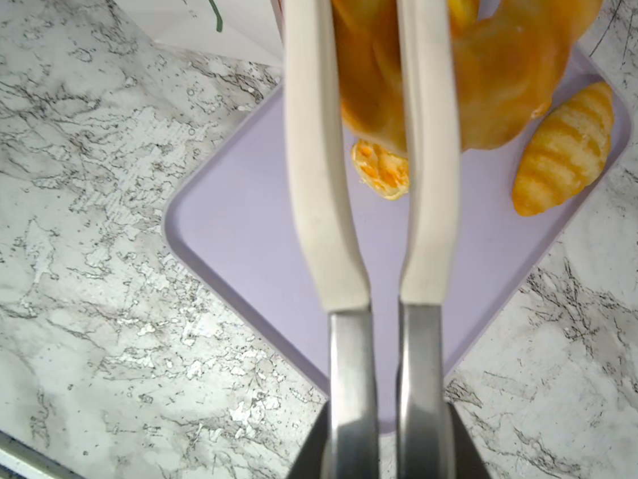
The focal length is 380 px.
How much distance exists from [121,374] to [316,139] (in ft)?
1.120

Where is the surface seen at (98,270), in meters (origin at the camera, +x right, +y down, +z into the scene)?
(-0.170, 0.021, 0.347)

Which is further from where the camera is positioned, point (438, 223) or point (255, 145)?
point (255, 145)

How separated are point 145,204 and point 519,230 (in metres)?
0.327

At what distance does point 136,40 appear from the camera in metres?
0.335

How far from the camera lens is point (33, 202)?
345 mm

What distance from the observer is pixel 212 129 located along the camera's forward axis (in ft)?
1.108

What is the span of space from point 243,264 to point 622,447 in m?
0.406

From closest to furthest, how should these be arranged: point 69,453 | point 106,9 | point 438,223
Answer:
point 438,223
point 106,9
point 69,453

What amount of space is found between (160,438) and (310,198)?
347mm

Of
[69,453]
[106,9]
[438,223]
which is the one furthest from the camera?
[69,453]

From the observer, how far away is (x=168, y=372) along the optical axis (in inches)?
13.83

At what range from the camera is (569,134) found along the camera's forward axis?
0.940ft

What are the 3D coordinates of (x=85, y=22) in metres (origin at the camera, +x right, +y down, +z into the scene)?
(-0.182, -0.164, 0.335)

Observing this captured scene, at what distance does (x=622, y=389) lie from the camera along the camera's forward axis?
345 mm

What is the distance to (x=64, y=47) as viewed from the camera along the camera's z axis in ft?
1.105

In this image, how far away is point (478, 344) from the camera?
0.344 metres

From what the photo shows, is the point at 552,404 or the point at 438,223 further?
the point at 552,404

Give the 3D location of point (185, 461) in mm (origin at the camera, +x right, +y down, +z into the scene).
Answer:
(-103, 169, 355)

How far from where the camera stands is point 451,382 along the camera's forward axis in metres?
0.347

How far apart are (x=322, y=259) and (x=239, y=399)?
1.026 ft

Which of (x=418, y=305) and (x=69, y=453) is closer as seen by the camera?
(x=418, y=305)

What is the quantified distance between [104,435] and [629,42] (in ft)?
1.917
